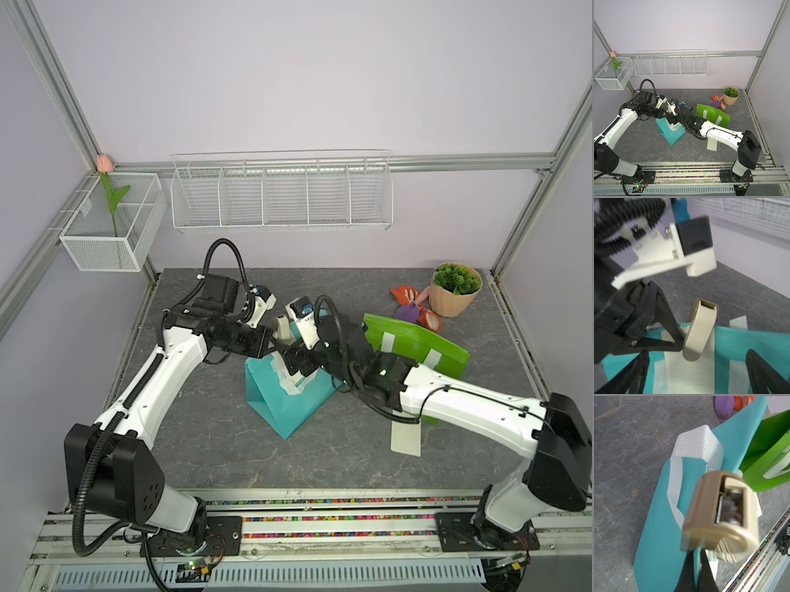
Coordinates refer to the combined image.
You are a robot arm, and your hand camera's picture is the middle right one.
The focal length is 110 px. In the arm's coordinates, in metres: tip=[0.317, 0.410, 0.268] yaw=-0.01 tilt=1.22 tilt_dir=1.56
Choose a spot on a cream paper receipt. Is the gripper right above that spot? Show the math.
Cream paper receipt: at (692, 376)
Where the gripper would land: (697, 390)
Offset right in the image ≈ -0.007 m
Offset up in the image ≈ -0.002 m
Image right, in the arm's axes = (cos(yaw), sin(yaw)) = (cos(-0.01), sin(-0.01)) = (1.000, -0.010)
Image up, in the arm's axes = (-sin(yaw), cos(yaw)) = (0.010, 1.000)
Move = offset right × image right + offset up × image up = -0.007 × (1.000, -0.010) + (-0.002) × (0.010, 1.000) = (-0.007, -0.002) m
Target = tip + move = (0.317, 0.410) + (-0.007, -0.002) = (0.310, 0.408) m
Distance to move = √((-0.007)² + (-0.002)²) = 0.007 m
Lined up (within 0.02 m)? 0.007 < 0.02, so yes
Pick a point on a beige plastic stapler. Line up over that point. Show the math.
Beige plastic stapler: at (700, 333)
Where the gripper would land: (697, 390)
Offset right in the image ≈ 0.003 m
Offset up in the image ≈ 0.027 m
Image right, in the arm's axes = (cos(yaw), sin(yaw)) = (cos(-0.01), sin(-0.01)) = (1.000, -0.010)
Image up, in the arm's axes = (-sin(yaw), cos(yaw)) = (0.010, 1.000)
Move = offset right × image right + offset up × image up = 0.003 × (1.000, -0.010) + 0.027 × (0.010, 1.000) = (0.003, 0.027) m
Target = tip + move = (0.317, 0.410) + (0.003, 0.027) = (0.320, 0.437) m
Distance to move = √(0.003² + 0.027²) = 0.027 m
Lined up already (within 0.02 m)? 0.027 ≥ 0.02, so no
